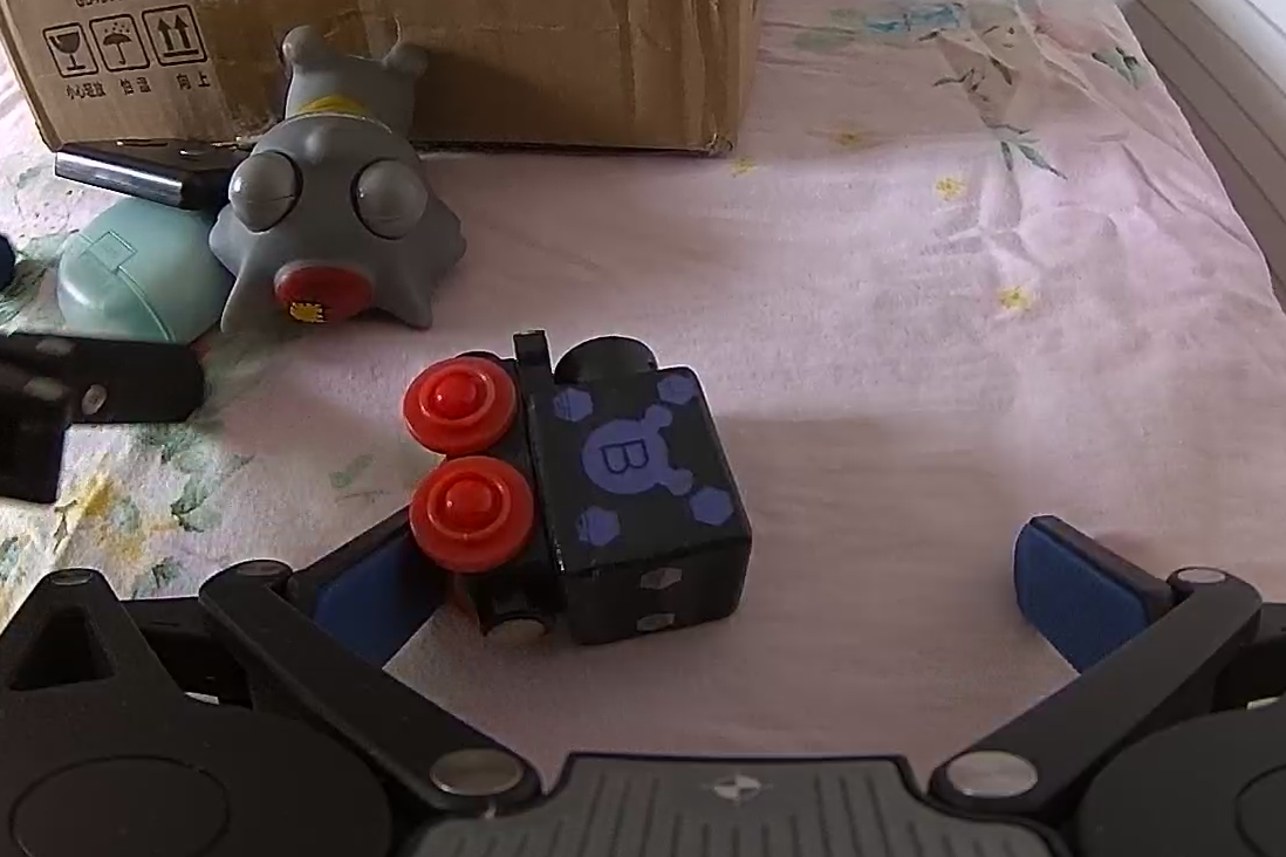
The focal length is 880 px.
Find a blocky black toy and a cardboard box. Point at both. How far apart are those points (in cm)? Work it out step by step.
Blocky black toy: at (580, 495), depth ≈ 12.8 cm
Cardboard box: at (600, 9), depth ≈ 19.6 cm
Offset in the image plane ≈ 10.0 cm
Depth offset = 19.6 − 12.8 = 6.8 cm
Total distance = √(offset in the image plane² + depth offset²) = √(10.0² + 6.8²) = 12.1 cm
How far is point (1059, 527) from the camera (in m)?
0.13
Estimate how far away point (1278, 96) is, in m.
0.36
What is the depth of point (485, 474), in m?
0.13
